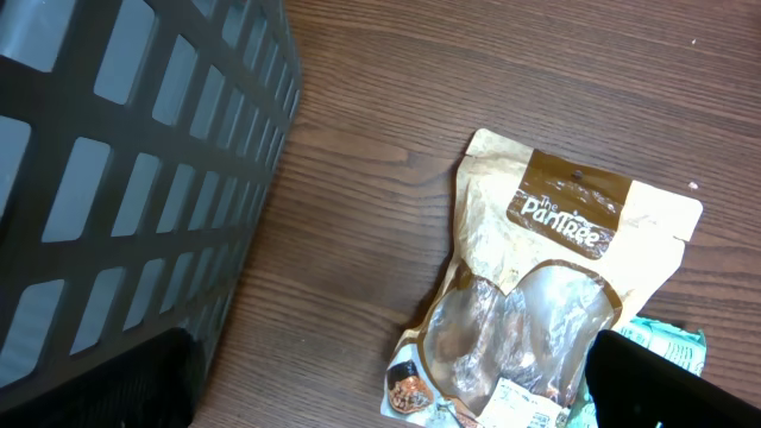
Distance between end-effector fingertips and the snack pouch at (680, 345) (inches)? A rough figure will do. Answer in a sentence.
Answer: The snack pouch at (680, 345) sits 11 in from the gripper's fingertips.
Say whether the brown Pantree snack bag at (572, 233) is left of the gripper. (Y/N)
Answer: N
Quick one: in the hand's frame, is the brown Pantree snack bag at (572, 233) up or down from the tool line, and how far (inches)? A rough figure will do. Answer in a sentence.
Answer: The gripper's vertical error to the brown Pantree snack bag at (572, 233), expressed in its own frame, is 2 in down.
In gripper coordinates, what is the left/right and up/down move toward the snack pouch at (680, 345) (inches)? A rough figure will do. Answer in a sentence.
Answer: Aligning the claw with the snack pouch at (680, 345) in gripper coordinates takes 8 in right and 5 in down.
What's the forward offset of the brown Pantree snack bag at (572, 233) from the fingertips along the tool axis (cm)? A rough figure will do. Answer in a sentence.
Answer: The forward offset of the brown Pantree snack bag at (572, 233) from the gripper's fingertips along the gripper's axis is 16 cm.
